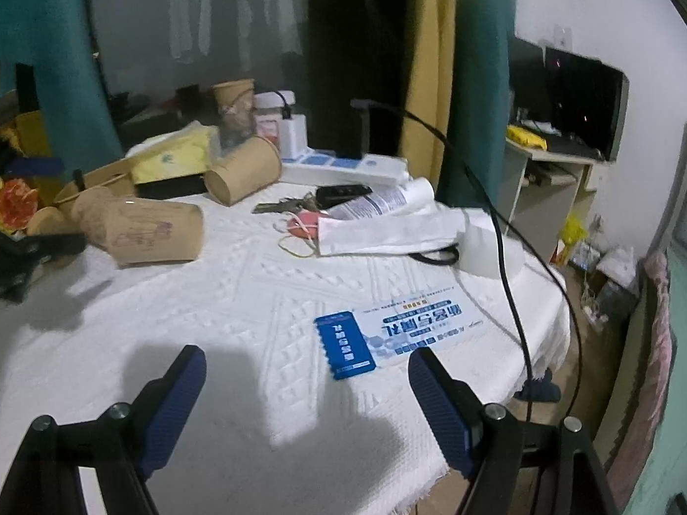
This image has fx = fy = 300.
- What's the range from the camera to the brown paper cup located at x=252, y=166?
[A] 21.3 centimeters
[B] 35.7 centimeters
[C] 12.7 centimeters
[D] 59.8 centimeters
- [B] 35.7 centimeters
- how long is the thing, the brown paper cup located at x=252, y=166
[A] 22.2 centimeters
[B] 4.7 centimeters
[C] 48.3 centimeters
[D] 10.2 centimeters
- [D] 10.2 centimeters
